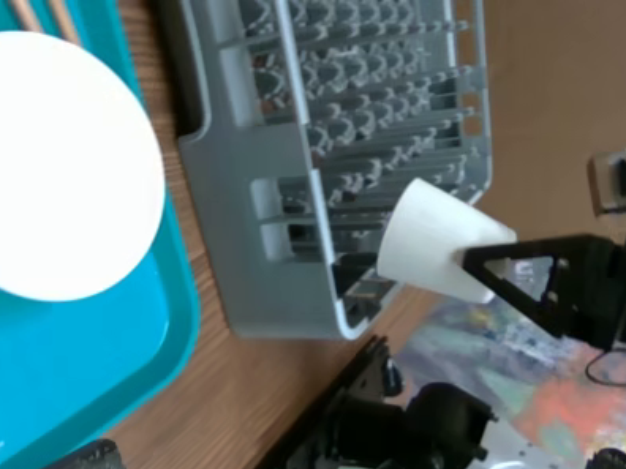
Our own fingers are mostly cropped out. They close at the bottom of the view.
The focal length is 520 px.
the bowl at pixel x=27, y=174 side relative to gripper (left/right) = left
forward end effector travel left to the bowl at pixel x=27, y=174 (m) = 0.19
